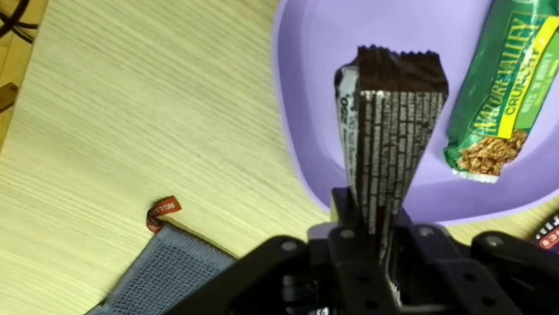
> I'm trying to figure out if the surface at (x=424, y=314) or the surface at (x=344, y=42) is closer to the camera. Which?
The surface at (x=424, y=314)
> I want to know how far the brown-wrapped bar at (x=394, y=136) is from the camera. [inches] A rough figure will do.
5in
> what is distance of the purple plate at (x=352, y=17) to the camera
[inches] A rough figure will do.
9in
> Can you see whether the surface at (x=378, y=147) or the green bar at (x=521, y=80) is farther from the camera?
The green bar at (x=521, y=80)
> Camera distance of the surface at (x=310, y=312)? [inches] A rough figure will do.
5in
